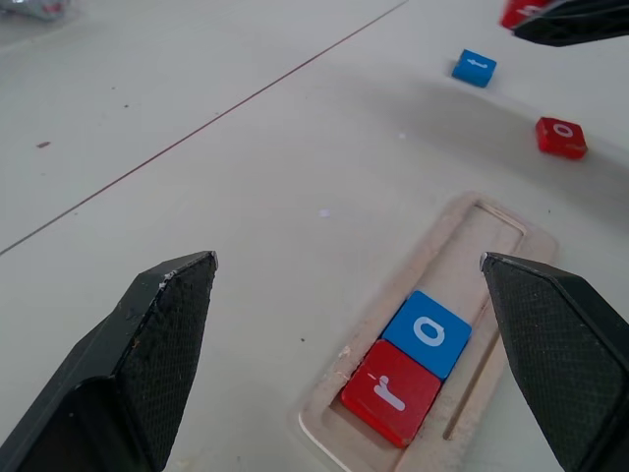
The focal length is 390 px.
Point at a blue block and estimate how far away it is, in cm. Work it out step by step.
Position in the image: (475, 66)
Edge pixels: (457, 62), (492, 76)
Apparent span = sqrt((492 - 457)**2 + (76 - 62)**2) = 38 px
Physical span ~ 3.0 cm
Depth = focal length * physical span / apparent span = 390 * 3.0 / 38 = 30.8 cm
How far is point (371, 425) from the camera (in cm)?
15.1
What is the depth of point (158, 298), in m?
0.07
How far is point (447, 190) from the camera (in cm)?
24.2
